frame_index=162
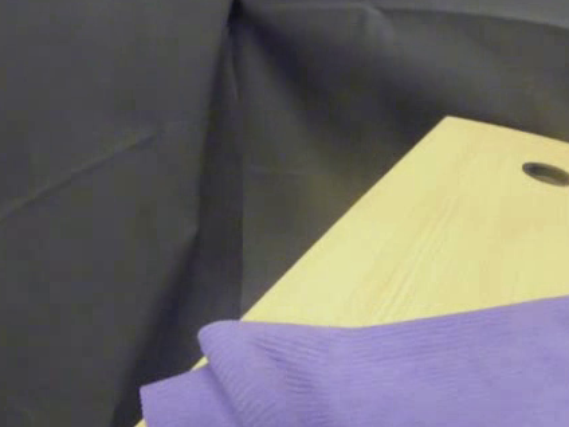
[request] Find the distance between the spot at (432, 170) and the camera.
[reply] About 0.414m
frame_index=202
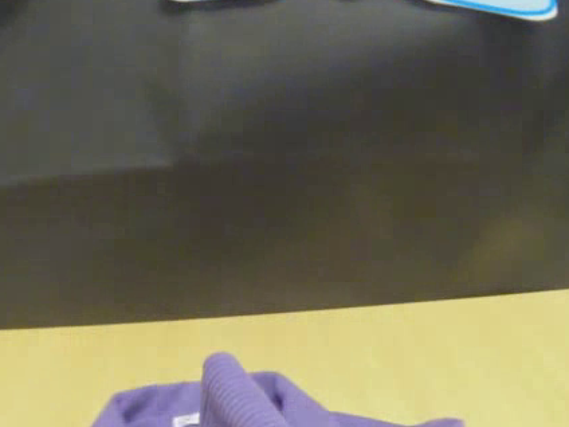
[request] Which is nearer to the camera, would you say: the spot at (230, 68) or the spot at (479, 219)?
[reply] The spot at (230, 68)
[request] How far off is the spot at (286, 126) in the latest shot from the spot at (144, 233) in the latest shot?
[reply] About 0.187m
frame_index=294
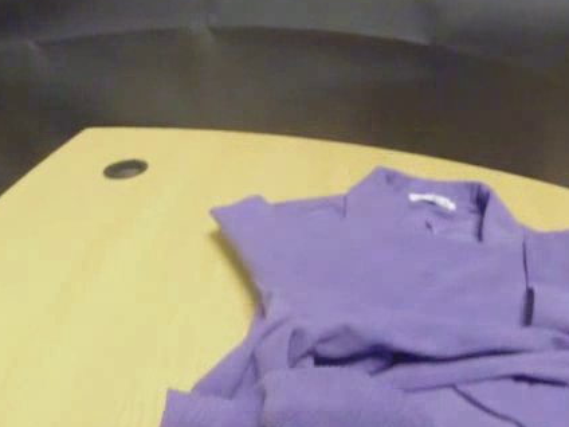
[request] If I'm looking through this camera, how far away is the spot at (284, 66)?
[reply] About 0.603m
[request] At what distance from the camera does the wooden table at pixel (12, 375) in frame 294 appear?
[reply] About 0.258m
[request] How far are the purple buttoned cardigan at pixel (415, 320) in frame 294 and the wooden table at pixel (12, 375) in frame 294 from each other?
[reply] About 0.304m
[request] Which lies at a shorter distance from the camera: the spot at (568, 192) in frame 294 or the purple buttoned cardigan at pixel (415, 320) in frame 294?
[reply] The purple buttoned cardigan at pixel (415, 320) in frame 294
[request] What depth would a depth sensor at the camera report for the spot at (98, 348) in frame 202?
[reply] About 0.405m
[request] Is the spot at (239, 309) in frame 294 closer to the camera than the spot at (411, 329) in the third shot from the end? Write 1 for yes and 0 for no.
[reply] 0
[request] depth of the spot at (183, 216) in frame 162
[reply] About 0.843m
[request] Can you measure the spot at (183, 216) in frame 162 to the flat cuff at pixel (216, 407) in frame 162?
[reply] About 0.698m
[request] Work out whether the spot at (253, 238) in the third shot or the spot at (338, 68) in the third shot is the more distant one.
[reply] The spot at (338, 68) in the third shot
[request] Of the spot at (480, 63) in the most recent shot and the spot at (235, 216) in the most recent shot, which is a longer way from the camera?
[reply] The spot at (480, 63) in the most recent shot
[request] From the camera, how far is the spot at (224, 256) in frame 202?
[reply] About 0.450m
